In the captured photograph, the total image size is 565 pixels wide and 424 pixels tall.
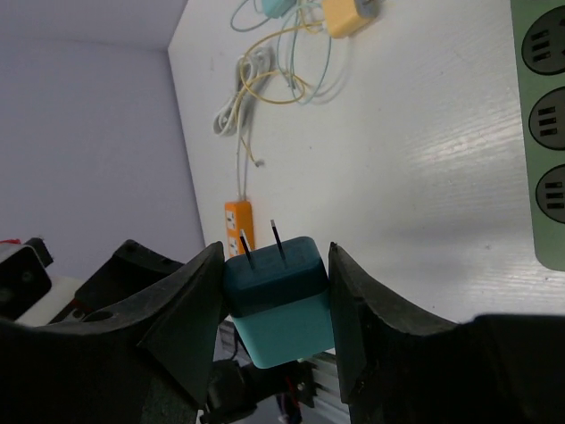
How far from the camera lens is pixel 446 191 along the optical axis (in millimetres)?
302

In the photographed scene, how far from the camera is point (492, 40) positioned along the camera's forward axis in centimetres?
25.1

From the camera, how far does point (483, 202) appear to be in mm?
276

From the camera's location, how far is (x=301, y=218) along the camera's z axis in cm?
50.0

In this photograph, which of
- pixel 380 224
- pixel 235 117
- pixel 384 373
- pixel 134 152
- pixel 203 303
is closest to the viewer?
pixel 384 373

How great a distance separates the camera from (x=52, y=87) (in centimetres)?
77.7

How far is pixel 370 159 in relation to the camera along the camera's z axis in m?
0.371

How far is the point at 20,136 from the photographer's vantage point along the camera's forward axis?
0.735 m

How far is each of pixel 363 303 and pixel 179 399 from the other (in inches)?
2.04

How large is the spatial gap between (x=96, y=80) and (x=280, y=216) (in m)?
0.603

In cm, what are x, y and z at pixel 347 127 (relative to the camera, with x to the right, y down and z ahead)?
(7.3, -9.5, 39.2)

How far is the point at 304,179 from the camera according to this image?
479 millimetres

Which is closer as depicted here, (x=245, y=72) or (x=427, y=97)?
(x=427, y=97)

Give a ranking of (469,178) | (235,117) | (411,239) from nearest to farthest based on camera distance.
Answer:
(469,178) → (411,239) → (235,117)

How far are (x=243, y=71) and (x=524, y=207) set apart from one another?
1.332 ft

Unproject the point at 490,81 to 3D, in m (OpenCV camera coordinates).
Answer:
(0.156, -0.098, 0.257)

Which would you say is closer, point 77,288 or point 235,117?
point 77,288

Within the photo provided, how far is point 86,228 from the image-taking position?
766 millimetres

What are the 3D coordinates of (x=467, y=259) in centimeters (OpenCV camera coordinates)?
(15.8, 4.1, 29.6)

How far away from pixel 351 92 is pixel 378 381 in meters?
0.360

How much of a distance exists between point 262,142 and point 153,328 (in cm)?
50.3

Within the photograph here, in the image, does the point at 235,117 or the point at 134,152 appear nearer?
the point at 235,117

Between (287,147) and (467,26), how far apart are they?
0.911 ft
